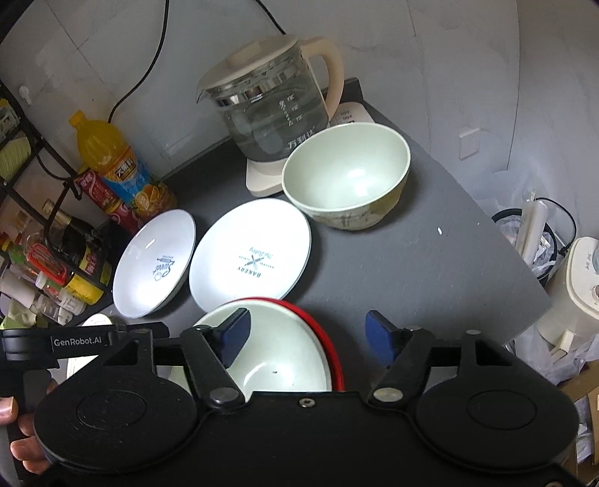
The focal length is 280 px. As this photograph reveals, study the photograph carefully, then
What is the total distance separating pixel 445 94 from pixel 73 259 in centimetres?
86.3

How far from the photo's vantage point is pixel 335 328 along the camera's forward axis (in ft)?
0.89

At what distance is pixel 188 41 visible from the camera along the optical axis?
13.49 inches

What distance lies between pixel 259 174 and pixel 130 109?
0.948ft

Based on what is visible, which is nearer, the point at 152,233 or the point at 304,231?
the point at 304,231

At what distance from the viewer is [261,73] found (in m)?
0.28

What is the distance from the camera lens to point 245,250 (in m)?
0.37

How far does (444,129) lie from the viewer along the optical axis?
0.61 m

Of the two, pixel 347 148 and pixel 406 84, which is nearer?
pixel 347 148

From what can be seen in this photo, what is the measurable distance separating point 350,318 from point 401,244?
3.92 inches

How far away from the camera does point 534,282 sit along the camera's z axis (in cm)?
21.6

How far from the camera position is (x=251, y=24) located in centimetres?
35.2

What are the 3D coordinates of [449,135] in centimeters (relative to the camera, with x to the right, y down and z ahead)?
(38.5, -30.1, 62.9)

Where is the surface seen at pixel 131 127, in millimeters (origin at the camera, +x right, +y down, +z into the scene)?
(-332, -229, 419)

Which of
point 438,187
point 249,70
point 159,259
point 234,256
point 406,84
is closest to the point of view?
point 249,70

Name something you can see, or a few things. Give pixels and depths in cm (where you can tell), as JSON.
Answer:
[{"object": "red dish", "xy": [327, 343], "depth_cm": 19.5}, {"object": "orange juice bottle", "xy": [112, 161], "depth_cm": 37.3}, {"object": "glass kettle", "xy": [270, 112]}, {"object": "pale green bowl", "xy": [277, 360], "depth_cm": 22.4}]

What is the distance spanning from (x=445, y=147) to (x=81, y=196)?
0.89 metres

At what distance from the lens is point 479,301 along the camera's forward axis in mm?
233
